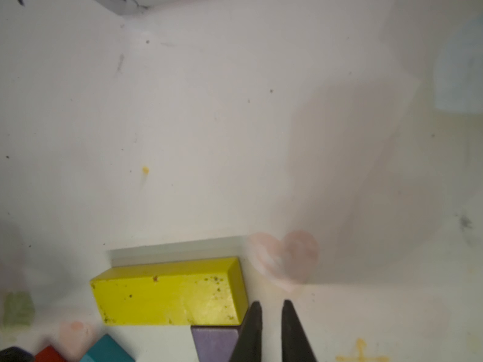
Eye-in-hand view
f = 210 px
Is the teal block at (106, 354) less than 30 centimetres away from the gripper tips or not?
yes

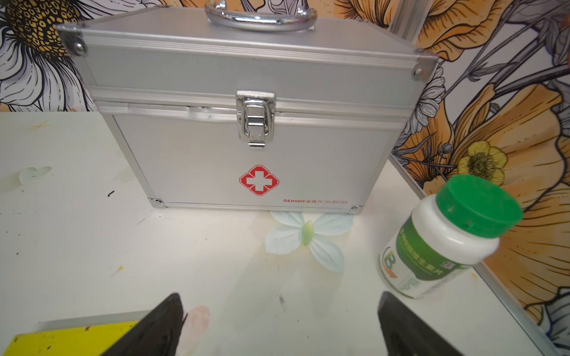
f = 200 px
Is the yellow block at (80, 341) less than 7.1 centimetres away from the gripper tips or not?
no

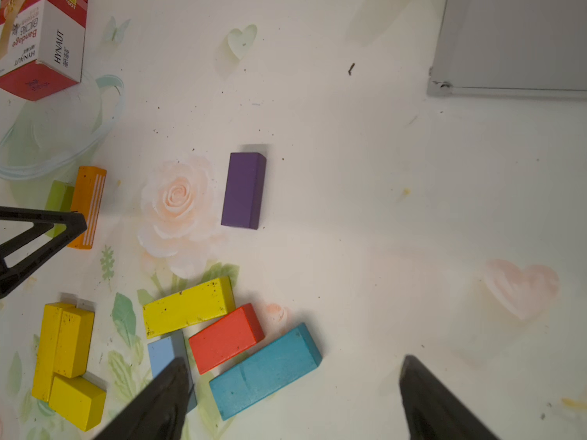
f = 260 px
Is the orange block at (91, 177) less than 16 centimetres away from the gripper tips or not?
no

